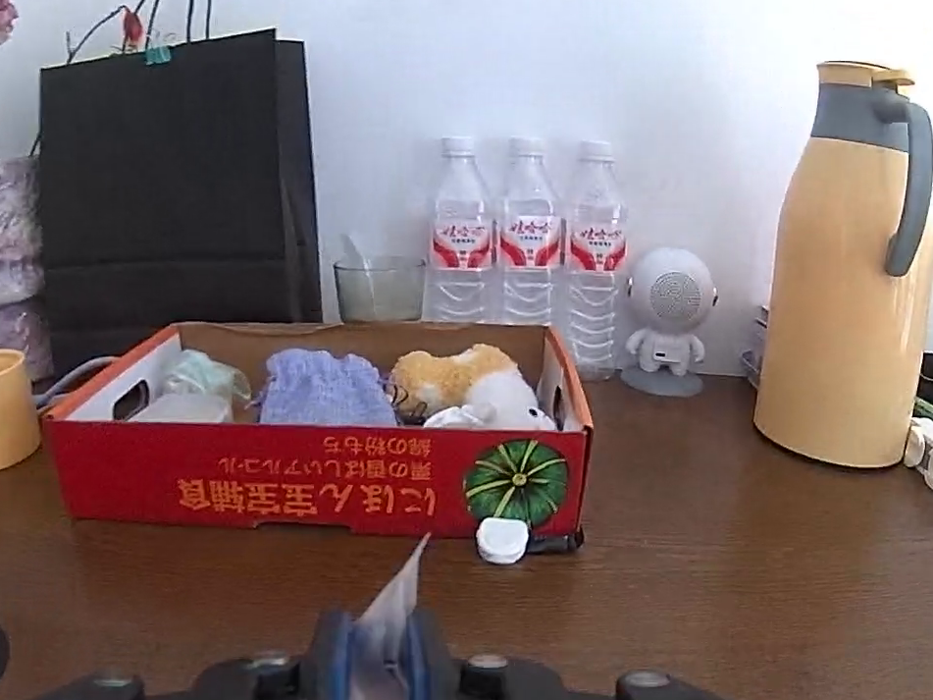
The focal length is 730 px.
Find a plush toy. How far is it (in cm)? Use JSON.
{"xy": [474, 387], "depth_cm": 53.2}
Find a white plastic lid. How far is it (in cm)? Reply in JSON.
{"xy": [501, 537], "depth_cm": 40.3}
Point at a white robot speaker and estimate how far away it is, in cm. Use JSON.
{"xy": [670, 280], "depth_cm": 61.2}
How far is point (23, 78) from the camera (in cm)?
67.1
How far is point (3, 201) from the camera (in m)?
0.63
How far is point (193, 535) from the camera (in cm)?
43.6
